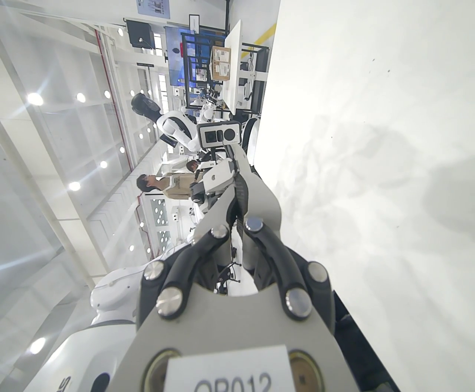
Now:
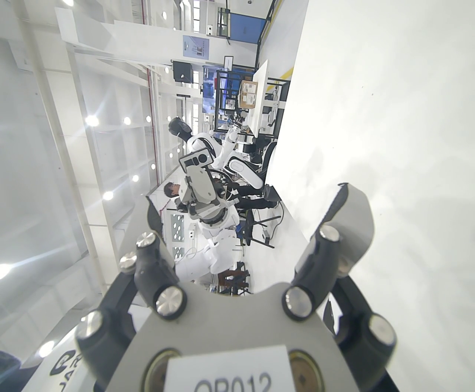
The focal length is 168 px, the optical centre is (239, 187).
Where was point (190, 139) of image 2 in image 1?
[159, 118]
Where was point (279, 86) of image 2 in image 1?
[254, 53]
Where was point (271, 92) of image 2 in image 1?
[246, 61]
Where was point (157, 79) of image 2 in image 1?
[110, 44]
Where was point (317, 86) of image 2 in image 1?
[305, 57]
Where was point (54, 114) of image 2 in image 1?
out of view
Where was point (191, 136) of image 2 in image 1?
[160, 115]
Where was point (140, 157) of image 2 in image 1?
[105, 141]
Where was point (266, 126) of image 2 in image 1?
[242, 100]
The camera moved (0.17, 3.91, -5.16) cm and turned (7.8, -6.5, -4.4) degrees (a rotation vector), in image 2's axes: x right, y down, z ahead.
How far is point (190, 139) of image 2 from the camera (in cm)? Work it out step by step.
Match in image 1: (159, 118)
Lens distortion: small
Without the rotation = (159, 118) rotated by (-7.8, 6.5, 4.4) degrees = (188, 141)
Disparity in x = 188 - 190 = -2 px, too small to triangulate
Depth ~ 177.8 cm
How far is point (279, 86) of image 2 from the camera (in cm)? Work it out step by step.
Match in image 1: (254, 53)
Lens distortion: small
Without the rotation = (254, 53) rotated by (-7.8, 6.5, 4.4) degrees = (280, 87)
Disparity in x = 280 - 279 = 1 px, too small to triangulate
Depth ~ 239.0 cm
